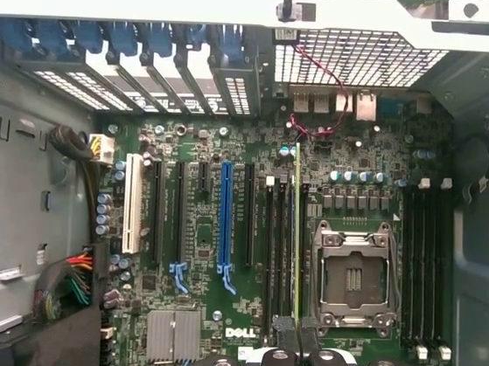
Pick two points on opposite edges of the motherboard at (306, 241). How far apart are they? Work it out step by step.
Real size ≈ 29.7 cm
Edge pixels: (111, 250), (441, 235)
Apparent size = √((441 - 111)² + (250 - 235)²) = 330 px
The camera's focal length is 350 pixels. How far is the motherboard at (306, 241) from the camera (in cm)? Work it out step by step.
Depth = focal length × real size / apparent size = 350 × 29.7 / 330 = 31.5 cm
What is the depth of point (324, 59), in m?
0.24
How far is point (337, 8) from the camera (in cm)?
16.8
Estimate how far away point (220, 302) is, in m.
0.31
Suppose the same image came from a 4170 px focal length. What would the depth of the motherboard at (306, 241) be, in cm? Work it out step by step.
Depth = focal length × real size / apparent size = 4170 × 29.7 / 330 = 375.3 cm
